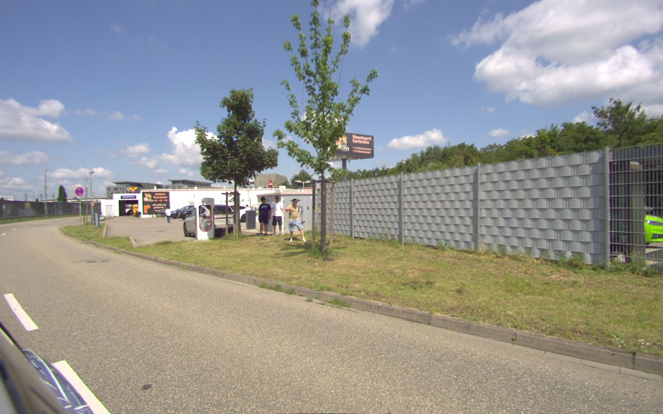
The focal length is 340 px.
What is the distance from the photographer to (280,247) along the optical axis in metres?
11.5

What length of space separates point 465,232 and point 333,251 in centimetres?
333

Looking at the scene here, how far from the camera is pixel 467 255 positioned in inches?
312

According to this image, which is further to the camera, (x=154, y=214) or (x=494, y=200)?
(x=154, y=214)

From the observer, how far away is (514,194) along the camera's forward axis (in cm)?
746

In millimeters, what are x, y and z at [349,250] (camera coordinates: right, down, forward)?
(674, 1265, 9905)

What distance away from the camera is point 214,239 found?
14058mm

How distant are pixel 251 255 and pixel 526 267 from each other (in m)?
6.98

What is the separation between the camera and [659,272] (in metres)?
5.46

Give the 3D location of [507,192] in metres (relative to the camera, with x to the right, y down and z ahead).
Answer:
(4.00, -0.28, 7.60)

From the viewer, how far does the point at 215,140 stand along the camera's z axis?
12.1 meters

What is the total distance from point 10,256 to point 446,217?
49.8 ft

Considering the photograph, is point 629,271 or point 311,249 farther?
point 311,249

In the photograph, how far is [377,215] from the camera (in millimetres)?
11278

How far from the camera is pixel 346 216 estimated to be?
505 inches

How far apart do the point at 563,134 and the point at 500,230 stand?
79.9m

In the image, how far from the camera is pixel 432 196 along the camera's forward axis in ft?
30.8

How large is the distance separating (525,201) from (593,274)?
192 cm

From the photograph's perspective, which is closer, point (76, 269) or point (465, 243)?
point (465, 243)

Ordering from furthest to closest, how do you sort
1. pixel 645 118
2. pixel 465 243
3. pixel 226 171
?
1. pixel 645 118
2. pixel 226 171
3. pixel 465 243

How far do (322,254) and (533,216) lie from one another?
4.72 m

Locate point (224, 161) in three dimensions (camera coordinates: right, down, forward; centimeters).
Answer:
(-365, -152, 1231)

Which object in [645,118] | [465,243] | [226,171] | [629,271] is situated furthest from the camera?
[645,118]
